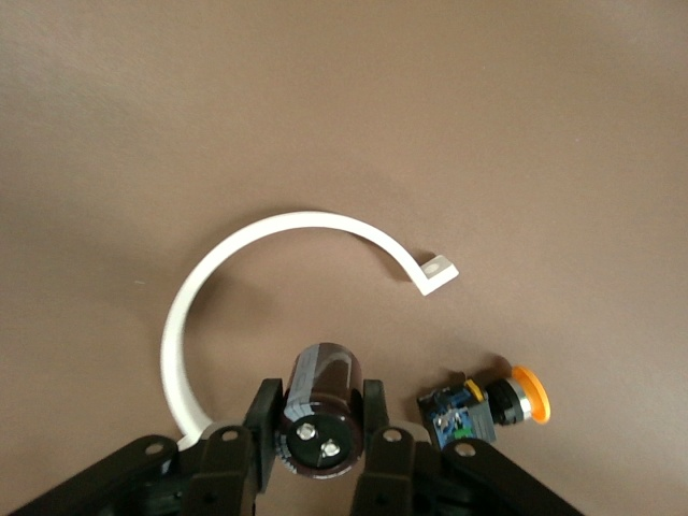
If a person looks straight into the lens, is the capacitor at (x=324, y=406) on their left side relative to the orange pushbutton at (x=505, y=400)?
No.
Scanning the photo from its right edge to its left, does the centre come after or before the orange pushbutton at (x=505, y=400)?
After.
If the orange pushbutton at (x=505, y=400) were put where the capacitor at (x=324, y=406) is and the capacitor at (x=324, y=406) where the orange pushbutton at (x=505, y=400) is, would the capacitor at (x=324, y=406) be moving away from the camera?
Yes.
